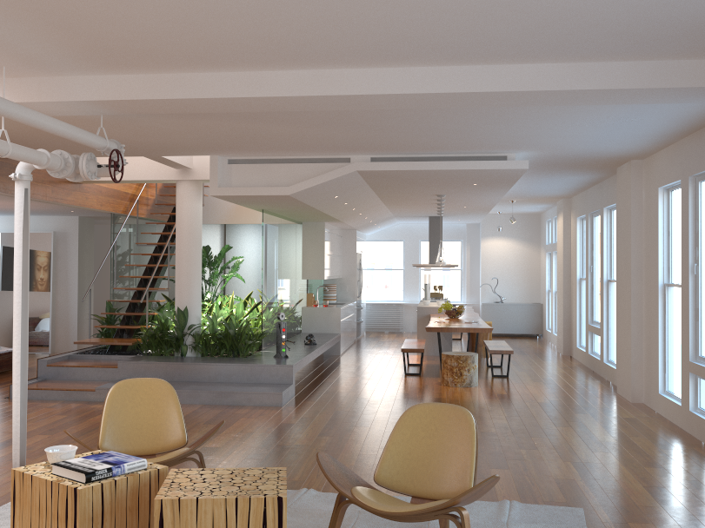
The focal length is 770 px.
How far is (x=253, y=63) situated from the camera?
4954mm

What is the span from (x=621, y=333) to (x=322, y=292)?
758 centimetres

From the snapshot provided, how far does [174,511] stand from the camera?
10.5 ft

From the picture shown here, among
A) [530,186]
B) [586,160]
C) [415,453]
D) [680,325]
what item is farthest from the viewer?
[530,186]

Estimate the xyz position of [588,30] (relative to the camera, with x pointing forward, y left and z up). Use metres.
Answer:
(4.26, -1.30, 1.29)

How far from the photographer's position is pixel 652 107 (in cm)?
583

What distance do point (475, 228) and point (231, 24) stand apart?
1411cm

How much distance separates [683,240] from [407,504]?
4646 mm

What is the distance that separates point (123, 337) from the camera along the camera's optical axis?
10.4m

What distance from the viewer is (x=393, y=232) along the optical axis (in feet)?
59.4

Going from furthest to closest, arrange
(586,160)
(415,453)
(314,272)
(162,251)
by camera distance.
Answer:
1. (314,272)
2. (162,251)
3. (586,160)
4. (415,453)

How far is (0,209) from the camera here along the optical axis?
38.4ft

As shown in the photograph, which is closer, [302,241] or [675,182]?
[675,182]

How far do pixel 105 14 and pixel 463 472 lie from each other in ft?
9.88

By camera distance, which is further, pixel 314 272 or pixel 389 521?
pixel 314 272

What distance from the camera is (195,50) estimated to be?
4.66m

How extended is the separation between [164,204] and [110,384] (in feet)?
14.5

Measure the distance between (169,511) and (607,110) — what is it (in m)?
4.46

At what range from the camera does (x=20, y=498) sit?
359 cm

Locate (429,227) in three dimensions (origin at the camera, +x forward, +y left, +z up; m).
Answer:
(15.38, -1.54, 0.74)

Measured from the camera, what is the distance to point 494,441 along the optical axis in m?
6.64

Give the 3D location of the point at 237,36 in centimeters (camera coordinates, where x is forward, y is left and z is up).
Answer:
(438, 66, 130)

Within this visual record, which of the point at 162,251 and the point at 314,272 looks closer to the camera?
the point at 162,251
